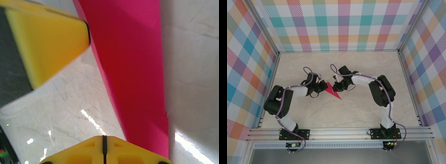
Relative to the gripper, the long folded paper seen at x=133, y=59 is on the right.
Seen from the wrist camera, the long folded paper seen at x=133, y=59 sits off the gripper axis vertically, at 4.0 centimeters up.
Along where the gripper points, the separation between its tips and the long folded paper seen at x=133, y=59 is 3.7 centimeters.
